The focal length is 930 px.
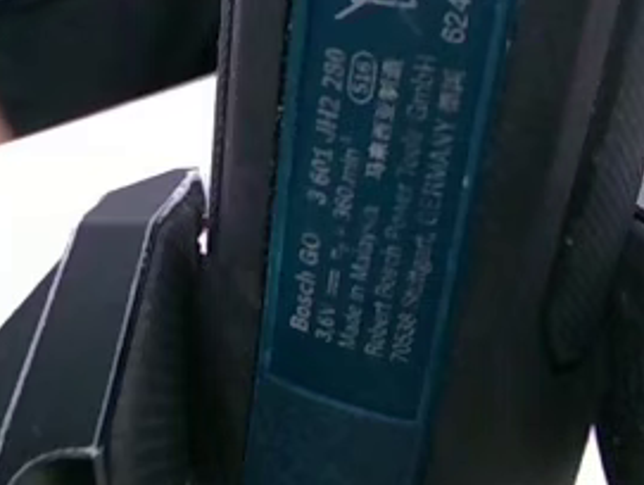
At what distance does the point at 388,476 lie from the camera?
76 millimetres

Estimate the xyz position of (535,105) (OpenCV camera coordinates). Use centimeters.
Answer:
(1.4, -0.9, 6.2)

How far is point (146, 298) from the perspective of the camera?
2.72 inches

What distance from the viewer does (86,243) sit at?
0.07 meters

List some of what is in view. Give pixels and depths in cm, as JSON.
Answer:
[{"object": "electric screwdriver", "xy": [471, 65], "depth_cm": 6.0}]

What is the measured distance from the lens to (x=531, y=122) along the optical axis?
2.45 inches

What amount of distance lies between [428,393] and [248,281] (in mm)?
16

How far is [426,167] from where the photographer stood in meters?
0.06

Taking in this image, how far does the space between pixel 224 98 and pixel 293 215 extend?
1.0cm

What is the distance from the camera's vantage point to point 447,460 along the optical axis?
75mm

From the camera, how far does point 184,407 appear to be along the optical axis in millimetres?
81

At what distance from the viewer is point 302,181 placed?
67 millimetres

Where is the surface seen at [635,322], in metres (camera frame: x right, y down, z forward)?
(0.024, 0.006, 0.074)

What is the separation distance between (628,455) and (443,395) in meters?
0.02
